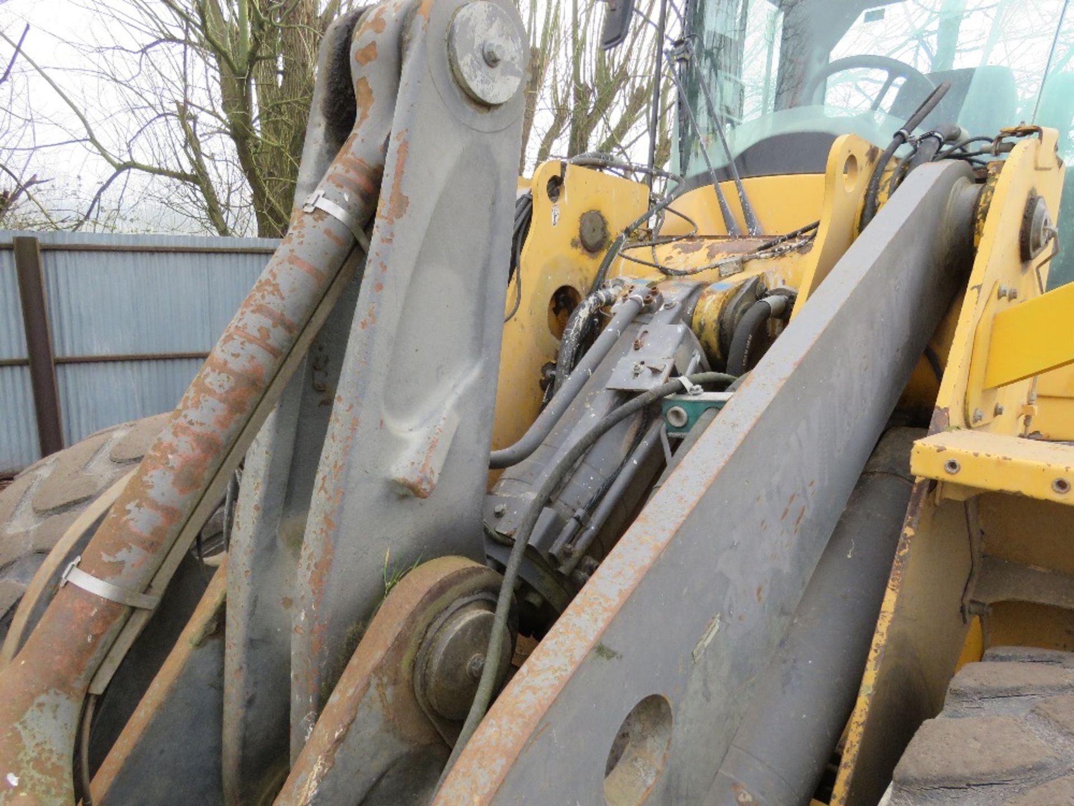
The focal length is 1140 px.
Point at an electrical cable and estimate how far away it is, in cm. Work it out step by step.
Position in the image: (526, 530)
Edges: (436, 785), (674, 378)
Apparent size = √((674 − 436)² + (785 − 378)²) = 471 px
Real size ≈ 77.1 cm
Depth = focal length × real size / apparent size = 1140 × 77.1 / 471 = 186.6 cm
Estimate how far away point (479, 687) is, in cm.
173.7
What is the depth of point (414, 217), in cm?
174.1
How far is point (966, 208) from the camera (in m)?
2.068
